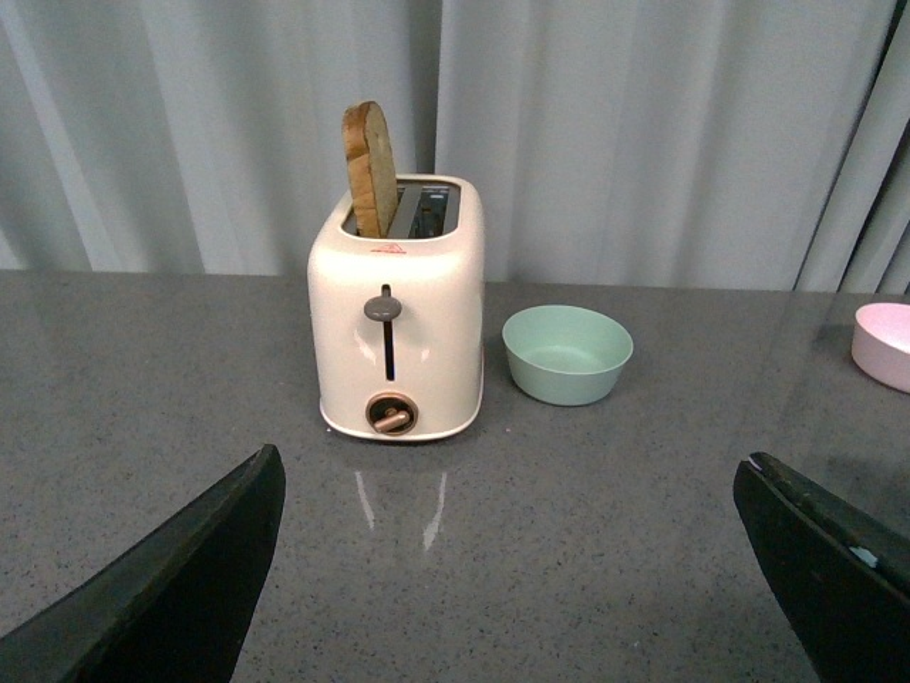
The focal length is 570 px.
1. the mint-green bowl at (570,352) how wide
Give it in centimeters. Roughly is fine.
11 cm.
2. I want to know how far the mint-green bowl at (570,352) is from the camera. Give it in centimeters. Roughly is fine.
58 cm.
